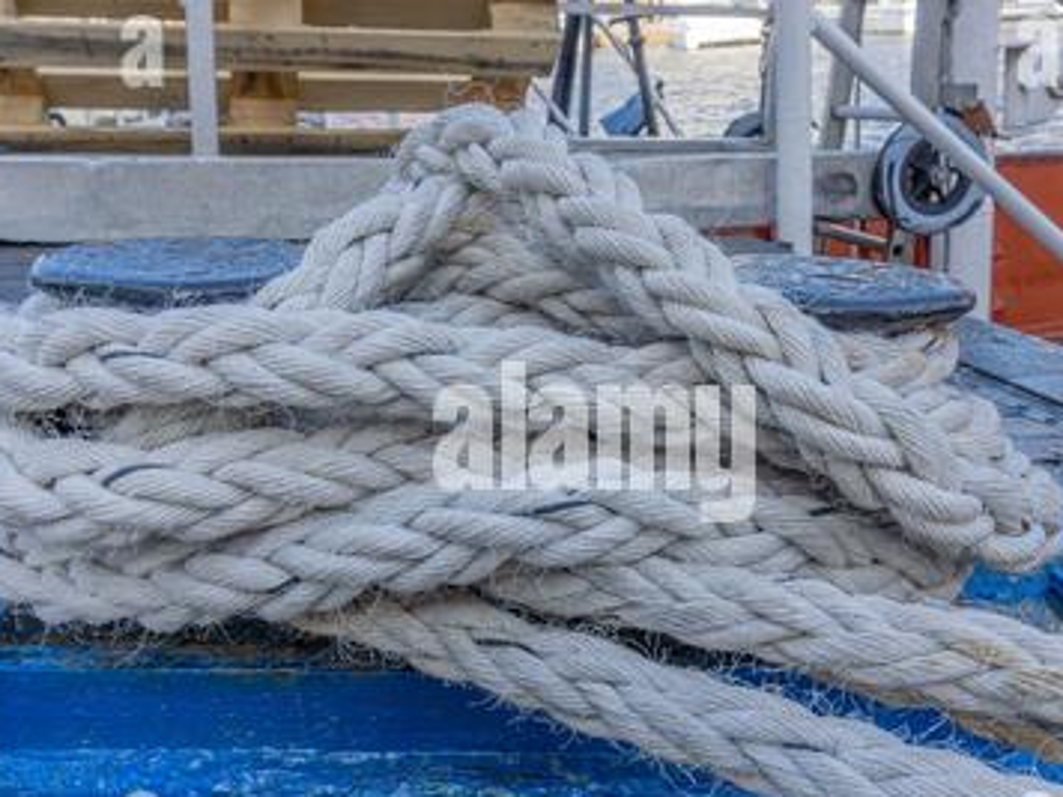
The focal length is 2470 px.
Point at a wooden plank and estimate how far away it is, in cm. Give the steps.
Pixel: (309, 91)
Opposite edges: (46, 91), (467, 82)
Size in pixels = sqrt((467 - 46)^2 + (91 - 82)^2) = 421 px
True size ≈ 65.4 cm
Distance from the camera = focal length * true size / size in pixels = 2470 * 65.4 / 421 = 383.7 cm
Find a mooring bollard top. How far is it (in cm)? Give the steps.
Pixel: (162, 270)
Opposite edges: (31, 276), (300, 258)
Size in pixels = sqrt((300 - 31)^2 + (276 - 258)^2) = 270 px
True size ≈ 16.0 cm
Distance from the camera = focal length * true size / size in pixels = 2470 * 16.0 / 270 = 146.4 cm
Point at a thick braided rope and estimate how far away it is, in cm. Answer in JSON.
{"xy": [637, 279], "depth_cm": 130.7}
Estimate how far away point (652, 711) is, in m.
1.270
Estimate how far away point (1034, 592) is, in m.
1.520
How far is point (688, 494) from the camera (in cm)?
129.6
